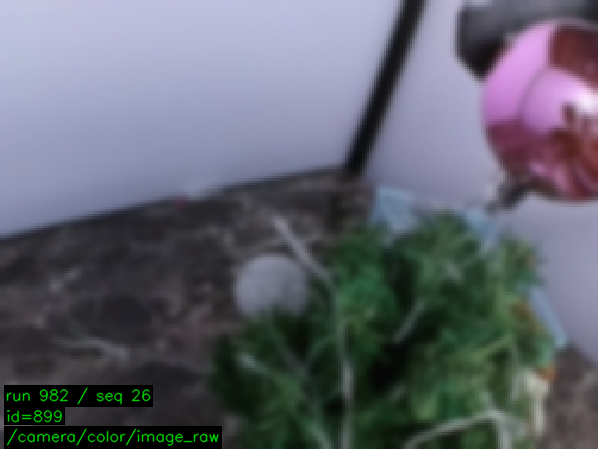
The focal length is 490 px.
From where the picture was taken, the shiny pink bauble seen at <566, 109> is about 9.8 centimetres away.
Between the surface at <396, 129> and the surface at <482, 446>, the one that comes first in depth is the surface at <482, 446>.
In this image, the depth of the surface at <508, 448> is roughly 17.2 centimetres.
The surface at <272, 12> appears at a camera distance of 66.0 centimetres.
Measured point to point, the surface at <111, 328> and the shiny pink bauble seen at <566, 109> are 46.3 centimetres apart.
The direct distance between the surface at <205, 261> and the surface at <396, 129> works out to 52.4 centimetres.
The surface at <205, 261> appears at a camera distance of 59.9 centimetres.
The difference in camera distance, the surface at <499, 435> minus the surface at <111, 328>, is -28.8 centimetres.
